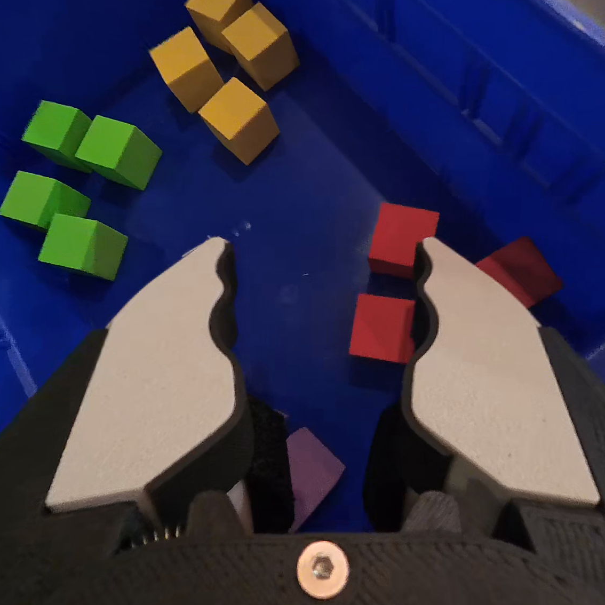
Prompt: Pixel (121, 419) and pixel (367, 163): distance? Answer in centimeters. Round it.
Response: Approximately 17 centimeters.

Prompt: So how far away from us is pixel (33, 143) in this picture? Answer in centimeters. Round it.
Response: Approximately 23 centimeters.

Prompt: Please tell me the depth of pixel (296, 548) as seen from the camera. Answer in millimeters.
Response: Approximately 54 millimeters.

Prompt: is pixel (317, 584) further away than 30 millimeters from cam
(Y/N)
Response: Y.

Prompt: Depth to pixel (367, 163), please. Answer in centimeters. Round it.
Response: Approximately 21 centimeters.

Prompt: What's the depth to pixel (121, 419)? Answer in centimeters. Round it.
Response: Approximately 7 centimeters.

